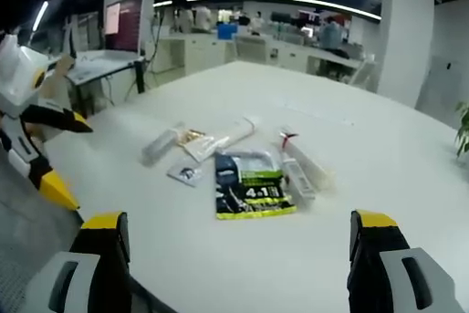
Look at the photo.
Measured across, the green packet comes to 110 mm.
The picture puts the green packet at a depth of 298 mm.
